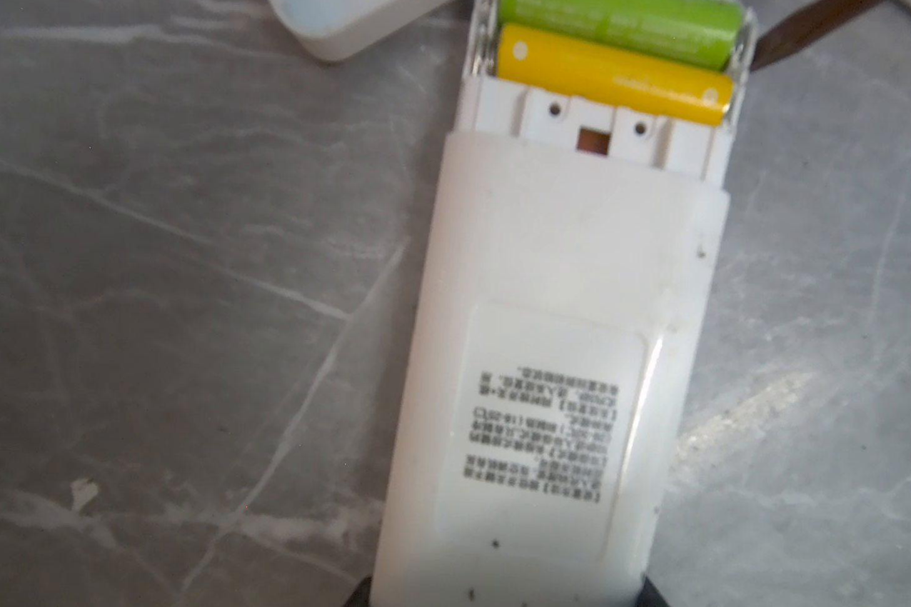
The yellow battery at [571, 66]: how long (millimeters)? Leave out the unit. 43
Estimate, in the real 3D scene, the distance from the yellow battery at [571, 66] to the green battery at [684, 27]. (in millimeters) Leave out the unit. 21
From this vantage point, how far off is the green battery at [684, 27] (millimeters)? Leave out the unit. 75
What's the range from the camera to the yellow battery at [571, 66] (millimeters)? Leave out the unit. 76
